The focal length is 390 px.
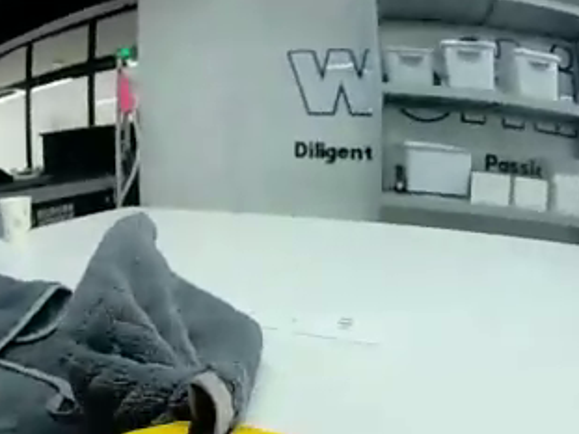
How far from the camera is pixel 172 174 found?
2.765m

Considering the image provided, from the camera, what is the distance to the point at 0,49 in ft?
11.810

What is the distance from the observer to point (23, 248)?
58.1 centimetres

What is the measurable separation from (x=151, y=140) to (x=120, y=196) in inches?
18.93

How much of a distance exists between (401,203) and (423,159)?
31.4 centimetres

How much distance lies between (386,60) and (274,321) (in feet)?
6.537

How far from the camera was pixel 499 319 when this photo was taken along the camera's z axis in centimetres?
38.6

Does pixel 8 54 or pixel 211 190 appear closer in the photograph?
pixel 211 190

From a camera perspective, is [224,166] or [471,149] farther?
[224,166]

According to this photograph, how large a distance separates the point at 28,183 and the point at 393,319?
2.492 metres

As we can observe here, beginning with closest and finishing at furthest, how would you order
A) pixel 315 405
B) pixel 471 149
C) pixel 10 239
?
pixel 315 405
pixel 10 239
pixel 471 149

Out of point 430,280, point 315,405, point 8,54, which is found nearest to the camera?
point 315,405

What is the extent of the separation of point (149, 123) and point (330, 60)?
1.381 metres

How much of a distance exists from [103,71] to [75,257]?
11.908ft

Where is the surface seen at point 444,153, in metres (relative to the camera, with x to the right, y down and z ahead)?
(0.883, -0.357, 2.098)

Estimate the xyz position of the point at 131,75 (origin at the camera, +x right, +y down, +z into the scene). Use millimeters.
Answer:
(-1144, -1100, 2690)

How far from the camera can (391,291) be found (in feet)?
1.539

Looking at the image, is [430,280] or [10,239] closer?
[430,280]

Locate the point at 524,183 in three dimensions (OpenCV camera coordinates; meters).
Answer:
(1.377, -0.211, 1.997)

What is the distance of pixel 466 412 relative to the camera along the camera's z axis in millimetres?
230

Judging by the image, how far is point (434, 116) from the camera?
7.961ft

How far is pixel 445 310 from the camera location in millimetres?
414

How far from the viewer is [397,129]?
2.503 m
